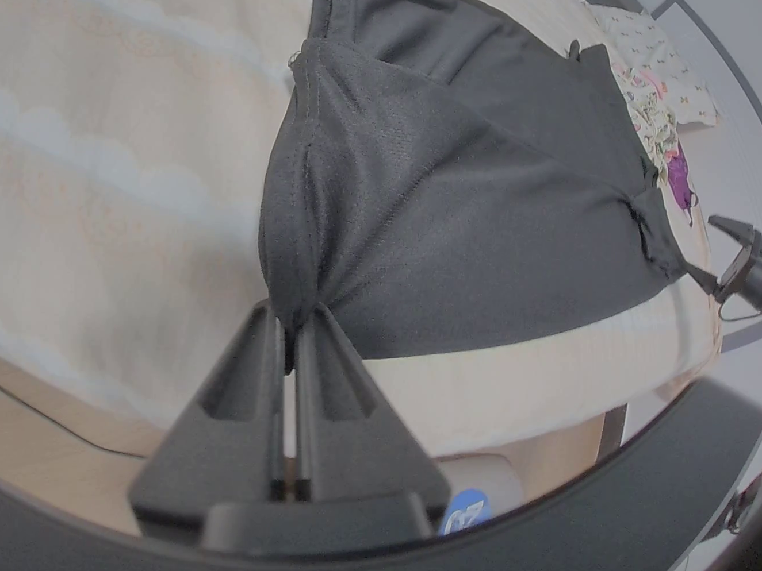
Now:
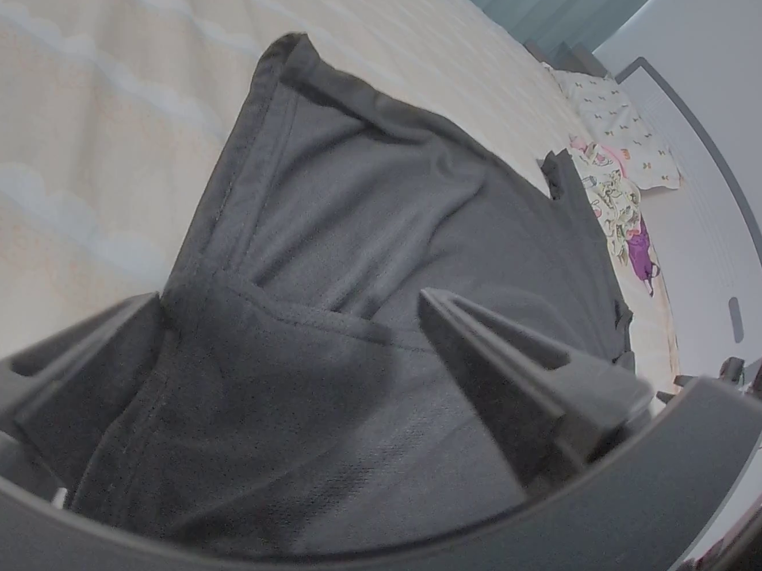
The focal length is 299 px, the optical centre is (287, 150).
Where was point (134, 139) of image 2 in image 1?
[272, 3]
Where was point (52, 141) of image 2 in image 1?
[209, 1]
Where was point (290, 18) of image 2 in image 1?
out of view
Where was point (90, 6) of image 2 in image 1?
out of view
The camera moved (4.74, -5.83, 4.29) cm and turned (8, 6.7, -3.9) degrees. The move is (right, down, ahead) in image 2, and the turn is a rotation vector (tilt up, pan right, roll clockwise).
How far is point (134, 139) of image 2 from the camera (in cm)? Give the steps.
Match in image 1: (272, 3)
Lens distortion: too large to triangulate
Estimated depth ≈ 13.0 cm
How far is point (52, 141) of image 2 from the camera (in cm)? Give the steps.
Match in image 1: (209, 1)
Lens distortion: too large to triangulate
Estimated depth ≈ 11.0 cm
